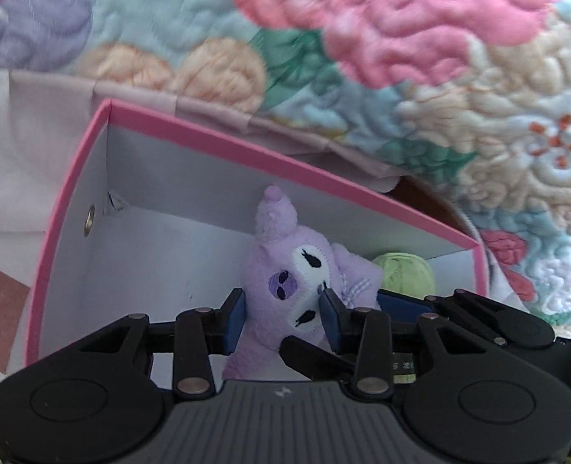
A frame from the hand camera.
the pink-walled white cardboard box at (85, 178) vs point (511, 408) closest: point (511, 408)
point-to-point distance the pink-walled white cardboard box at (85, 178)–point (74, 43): 71 millimeters
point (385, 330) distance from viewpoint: 85 millimeters
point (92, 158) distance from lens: 108 millimeters
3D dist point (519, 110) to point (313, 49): 111 millimeters
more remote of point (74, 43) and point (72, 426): point (74, 43)
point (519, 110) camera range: 110 millimeters
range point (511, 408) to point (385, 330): 46 millimeters
